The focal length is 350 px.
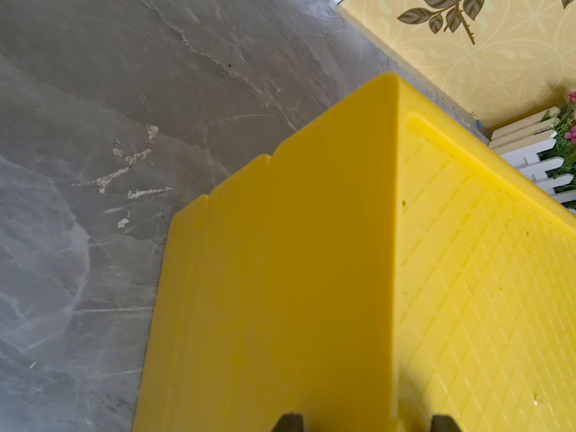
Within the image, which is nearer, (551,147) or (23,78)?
(23,78)

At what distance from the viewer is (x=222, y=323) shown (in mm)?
158

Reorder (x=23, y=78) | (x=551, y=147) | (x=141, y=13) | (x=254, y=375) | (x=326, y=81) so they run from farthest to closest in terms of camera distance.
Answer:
(x=551, y=147) → (x=326, y=81) → (x=141, y=13) → (x=23, y=78) → (x=254, y=375)

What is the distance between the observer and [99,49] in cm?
28.0

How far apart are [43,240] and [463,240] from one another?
9.55 inches

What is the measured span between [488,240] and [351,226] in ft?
0.183

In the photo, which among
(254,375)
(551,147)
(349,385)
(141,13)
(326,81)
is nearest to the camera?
(349,385)

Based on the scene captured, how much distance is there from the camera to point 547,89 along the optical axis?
0.496 metres

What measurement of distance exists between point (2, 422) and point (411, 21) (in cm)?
51.9

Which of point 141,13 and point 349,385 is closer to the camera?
point 349,385

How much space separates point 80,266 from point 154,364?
0.074m

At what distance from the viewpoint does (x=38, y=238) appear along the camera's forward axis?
0.794 ft

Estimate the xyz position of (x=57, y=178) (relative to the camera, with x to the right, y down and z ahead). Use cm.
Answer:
(-13.9, -2.0, 25.3)

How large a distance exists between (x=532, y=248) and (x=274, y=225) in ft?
0.352

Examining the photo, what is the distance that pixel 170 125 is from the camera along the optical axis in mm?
295

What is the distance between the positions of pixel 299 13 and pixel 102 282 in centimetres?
30.6

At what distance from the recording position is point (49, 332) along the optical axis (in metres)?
0.235

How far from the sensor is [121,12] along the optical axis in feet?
0.963

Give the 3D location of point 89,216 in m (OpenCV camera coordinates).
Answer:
(-0.124, 0.001, 0.257)

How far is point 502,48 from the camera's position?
45.0 cm

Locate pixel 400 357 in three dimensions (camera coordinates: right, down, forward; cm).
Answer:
(2.8, 3.3, 8.1)

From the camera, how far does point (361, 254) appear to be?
0.093 meters

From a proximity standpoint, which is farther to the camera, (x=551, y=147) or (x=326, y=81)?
(x=551, y=147)
